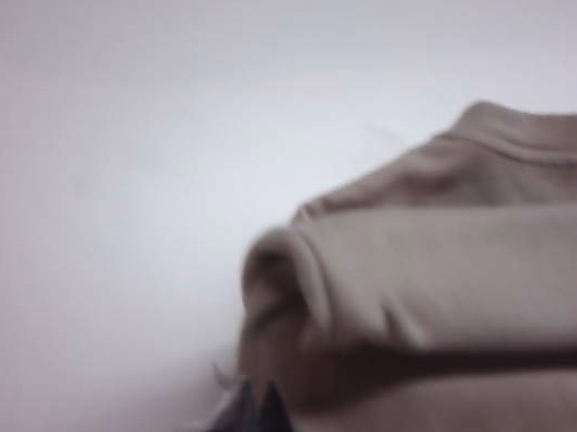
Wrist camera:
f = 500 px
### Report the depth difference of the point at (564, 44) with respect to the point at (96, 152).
The distance from the camera to the point at (564, 44) minus the distance to the point at (96, 152) comes out to 72 mm.

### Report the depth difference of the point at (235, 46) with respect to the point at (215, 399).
The distance from the camera to the point at (235, 46) minus the distance to the point at (215, 399) comes out to 60 mm.

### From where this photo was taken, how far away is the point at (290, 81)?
The picture puts the point at (290, 81) at a depth of 258 mm.

